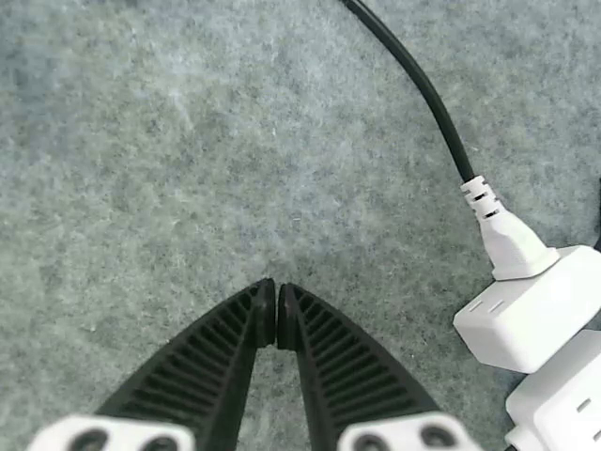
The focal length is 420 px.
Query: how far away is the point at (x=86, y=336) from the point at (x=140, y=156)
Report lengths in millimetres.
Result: 61 millimetres
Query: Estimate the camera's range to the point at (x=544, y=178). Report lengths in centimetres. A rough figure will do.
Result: 18 centimetres
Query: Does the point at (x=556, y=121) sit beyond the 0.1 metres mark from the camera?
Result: Yep
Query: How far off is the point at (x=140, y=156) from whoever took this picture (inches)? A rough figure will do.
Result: 6 inches
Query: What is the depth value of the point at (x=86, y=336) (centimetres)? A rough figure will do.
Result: 14 centimetres
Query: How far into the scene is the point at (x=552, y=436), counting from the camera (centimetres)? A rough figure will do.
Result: 15 centimetres
